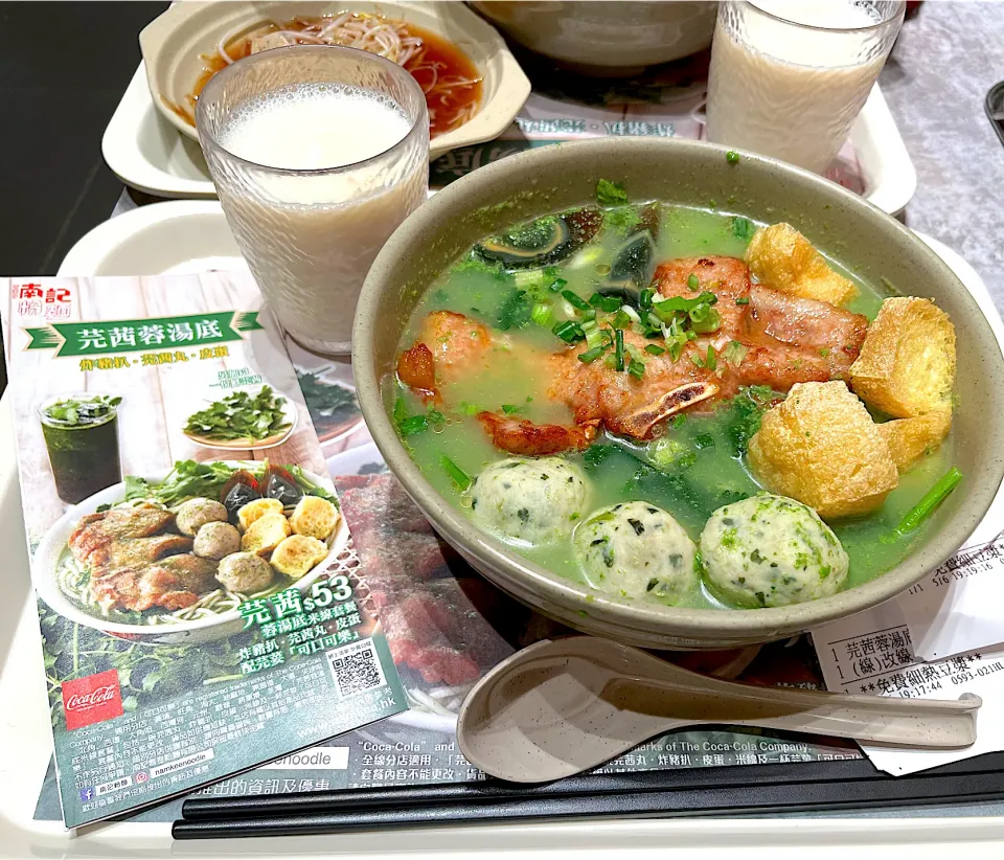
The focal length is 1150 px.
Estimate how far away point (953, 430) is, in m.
0.35
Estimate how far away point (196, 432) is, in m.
0.40
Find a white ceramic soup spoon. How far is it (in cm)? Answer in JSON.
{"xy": [658, 699], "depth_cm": 33.9}
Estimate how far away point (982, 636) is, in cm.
35.4
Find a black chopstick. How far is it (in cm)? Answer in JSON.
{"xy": [500, 791], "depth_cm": 32.8}
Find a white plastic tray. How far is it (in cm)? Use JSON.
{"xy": [189, 176], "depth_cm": 49.5}
